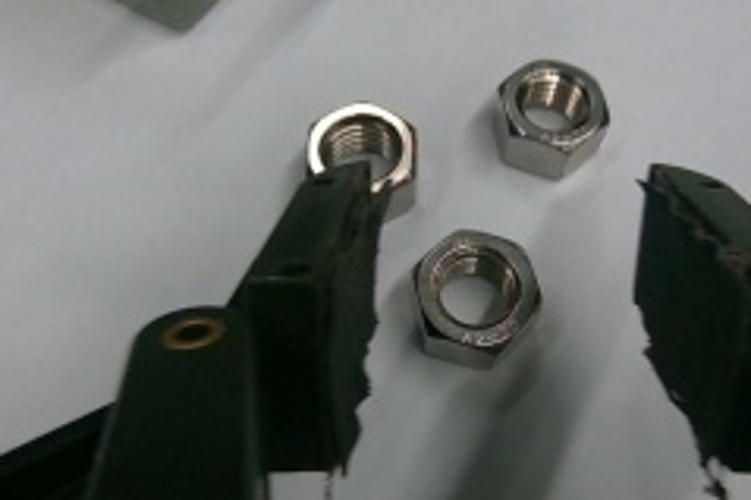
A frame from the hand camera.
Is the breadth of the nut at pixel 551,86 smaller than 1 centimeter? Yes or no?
no
